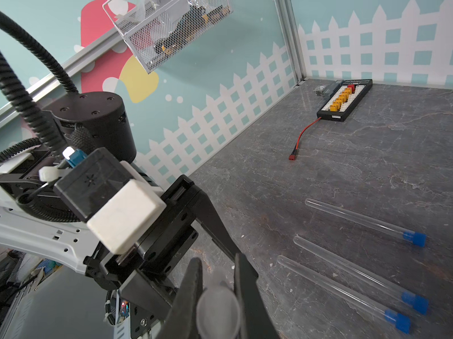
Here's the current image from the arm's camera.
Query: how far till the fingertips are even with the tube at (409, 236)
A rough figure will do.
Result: 13 cm
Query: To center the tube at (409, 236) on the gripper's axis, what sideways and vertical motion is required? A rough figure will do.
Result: right 27 cm / down 11 cm
